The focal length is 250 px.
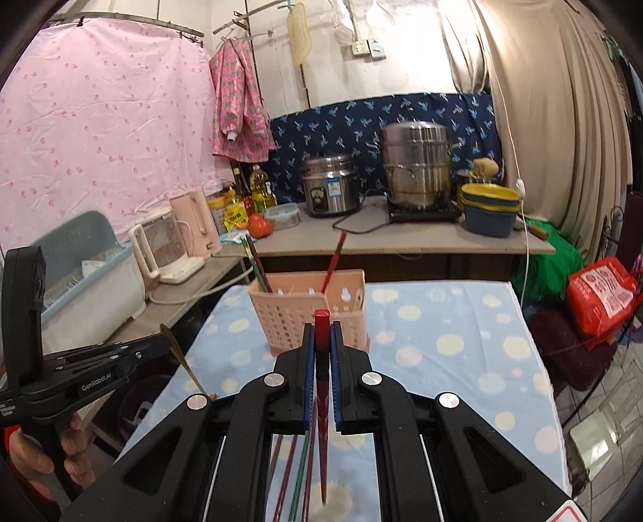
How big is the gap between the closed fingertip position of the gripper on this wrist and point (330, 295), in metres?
0.294

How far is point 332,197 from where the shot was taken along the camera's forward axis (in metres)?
1.003

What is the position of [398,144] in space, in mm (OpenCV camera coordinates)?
(262, -437, 761)

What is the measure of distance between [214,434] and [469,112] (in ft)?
4.332

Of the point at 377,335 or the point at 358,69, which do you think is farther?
the point at 358,69

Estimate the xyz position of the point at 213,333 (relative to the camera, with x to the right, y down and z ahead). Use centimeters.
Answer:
(-26.1, 15.1, 54.1)

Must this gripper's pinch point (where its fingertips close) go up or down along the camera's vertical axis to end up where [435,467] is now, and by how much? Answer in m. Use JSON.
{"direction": "down", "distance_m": 0.023}

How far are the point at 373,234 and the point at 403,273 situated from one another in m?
0.181

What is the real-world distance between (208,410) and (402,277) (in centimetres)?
87.7

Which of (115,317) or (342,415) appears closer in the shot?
(342,415)

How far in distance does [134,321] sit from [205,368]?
0.275 meters

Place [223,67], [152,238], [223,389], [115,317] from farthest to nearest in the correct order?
[223,67], [152,238], [115,317], [223,389]

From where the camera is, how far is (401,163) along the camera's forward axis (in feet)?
2.580

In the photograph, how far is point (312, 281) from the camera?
421 millimetres

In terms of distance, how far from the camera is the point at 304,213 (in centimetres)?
119.9

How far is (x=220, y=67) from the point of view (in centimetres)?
91.3

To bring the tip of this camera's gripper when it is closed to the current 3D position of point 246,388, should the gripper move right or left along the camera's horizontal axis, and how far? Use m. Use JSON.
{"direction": "left", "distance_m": 0.026}

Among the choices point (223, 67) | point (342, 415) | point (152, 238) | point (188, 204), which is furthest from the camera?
point (223, 67)

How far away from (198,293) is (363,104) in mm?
1088

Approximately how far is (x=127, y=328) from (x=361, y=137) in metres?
1.222

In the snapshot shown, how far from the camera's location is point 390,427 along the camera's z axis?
5.6 centimetres

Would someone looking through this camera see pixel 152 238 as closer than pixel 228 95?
Yes

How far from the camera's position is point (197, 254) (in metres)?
0.787

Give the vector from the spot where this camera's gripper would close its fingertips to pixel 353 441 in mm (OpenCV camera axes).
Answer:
(39, 195, 148)

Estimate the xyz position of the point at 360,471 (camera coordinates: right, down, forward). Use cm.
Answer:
(4.7, 25.3, 23.5)

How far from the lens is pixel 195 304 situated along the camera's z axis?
29.38 inches

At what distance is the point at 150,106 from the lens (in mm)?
675
